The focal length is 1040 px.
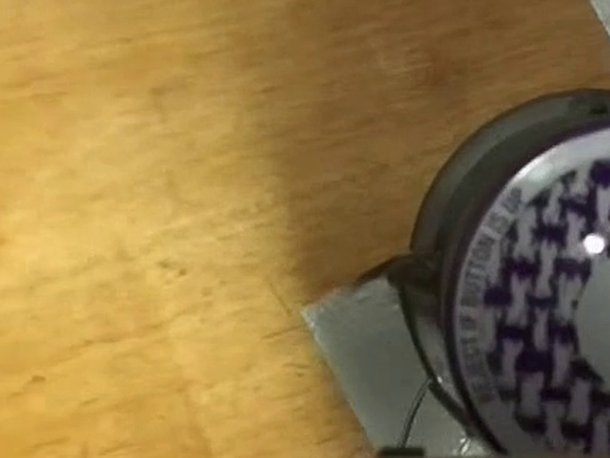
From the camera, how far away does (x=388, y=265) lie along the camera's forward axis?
0.299 meters

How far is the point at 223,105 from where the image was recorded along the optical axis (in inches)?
12.16

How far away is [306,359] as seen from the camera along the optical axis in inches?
12.03

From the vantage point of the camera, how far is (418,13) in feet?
0.974

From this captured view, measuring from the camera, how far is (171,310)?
31.3 cm

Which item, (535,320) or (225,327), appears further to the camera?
(225,327)

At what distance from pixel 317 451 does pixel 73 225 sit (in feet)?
0.312

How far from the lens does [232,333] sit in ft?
1.016

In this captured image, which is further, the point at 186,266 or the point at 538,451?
the point at 186,266

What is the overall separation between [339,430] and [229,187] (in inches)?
3.01

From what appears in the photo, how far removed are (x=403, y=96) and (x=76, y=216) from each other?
10.0 centimetres

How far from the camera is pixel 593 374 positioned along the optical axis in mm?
156

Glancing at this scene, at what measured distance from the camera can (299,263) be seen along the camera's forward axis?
1.001ft

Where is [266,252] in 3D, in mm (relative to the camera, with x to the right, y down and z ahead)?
(-10, 7, 307)

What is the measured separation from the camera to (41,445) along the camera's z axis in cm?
32.2

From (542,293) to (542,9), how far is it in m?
0.153

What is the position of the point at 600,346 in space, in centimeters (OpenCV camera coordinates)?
(4.5, 1.8, 15.6)

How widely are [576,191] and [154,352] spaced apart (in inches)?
7.25

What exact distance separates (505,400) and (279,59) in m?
0.168

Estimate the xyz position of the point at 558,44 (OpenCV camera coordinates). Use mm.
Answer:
(70, -51, 289)

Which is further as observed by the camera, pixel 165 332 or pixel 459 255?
pixel 165 332
